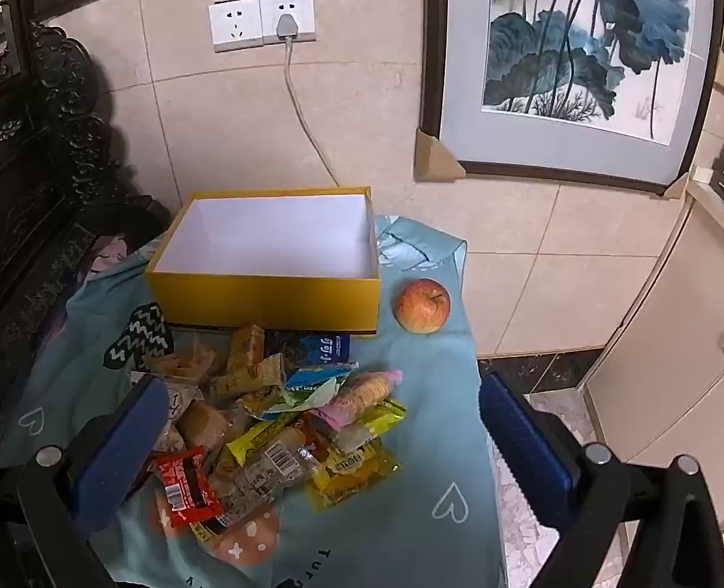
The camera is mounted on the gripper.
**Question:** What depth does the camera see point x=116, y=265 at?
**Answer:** I'd estimate 0.566 m.

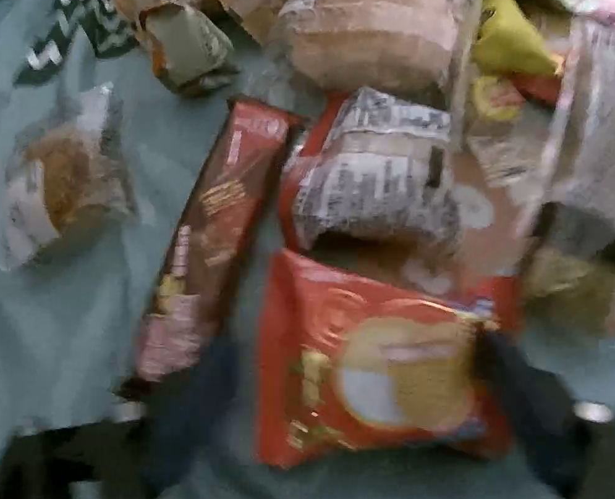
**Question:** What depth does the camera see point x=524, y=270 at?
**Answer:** I'd estimate 0.108 m.

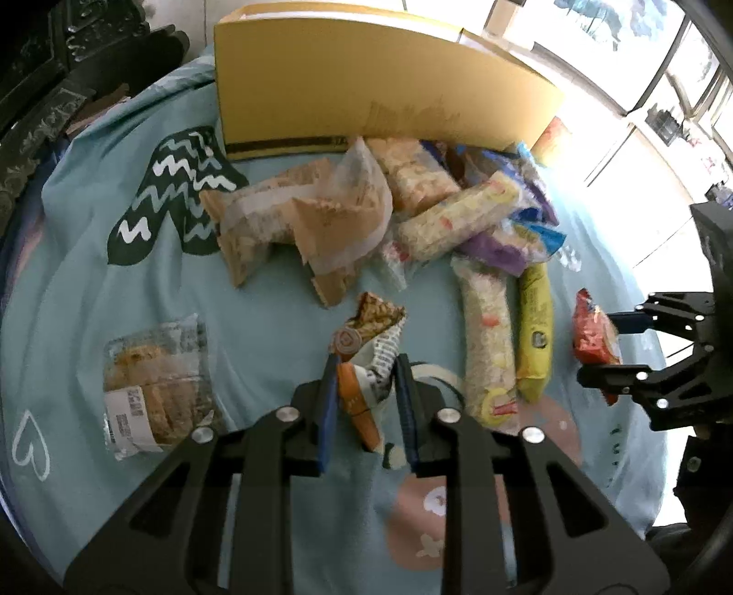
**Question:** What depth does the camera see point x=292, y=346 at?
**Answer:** I'd estimate 0.144 m.

